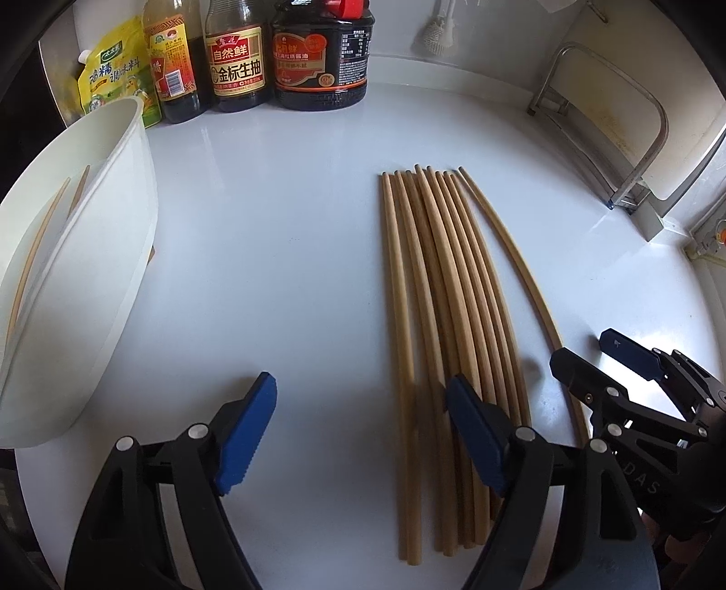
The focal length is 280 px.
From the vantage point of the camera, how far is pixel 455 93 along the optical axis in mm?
295

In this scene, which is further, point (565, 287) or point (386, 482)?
point (565, 287)

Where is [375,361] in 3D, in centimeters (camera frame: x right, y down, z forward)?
(0.6, 2.8, 13.2)

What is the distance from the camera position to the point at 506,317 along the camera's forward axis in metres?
0.143

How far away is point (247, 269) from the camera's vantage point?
0.146 metres

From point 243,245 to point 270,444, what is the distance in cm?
11.1

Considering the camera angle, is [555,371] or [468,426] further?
[555,371]

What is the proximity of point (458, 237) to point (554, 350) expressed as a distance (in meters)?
0.096

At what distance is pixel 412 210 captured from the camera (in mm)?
175

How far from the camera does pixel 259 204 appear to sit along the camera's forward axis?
0.548 ft

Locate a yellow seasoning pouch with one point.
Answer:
(113,76)

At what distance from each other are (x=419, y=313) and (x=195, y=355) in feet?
0.392

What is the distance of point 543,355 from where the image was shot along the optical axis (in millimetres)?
141

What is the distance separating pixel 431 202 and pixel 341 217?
0.061 m

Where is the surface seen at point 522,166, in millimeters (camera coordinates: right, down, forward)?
(165, -141, 226)

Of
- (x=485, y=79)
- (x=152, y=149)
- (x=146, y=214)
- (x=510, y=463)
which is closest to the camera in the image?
(x=510, y=463)

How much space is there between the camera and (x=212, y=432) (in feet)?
0.230

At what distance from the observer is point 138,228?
111 mm

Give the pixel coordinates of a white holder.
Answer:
(86, 272)
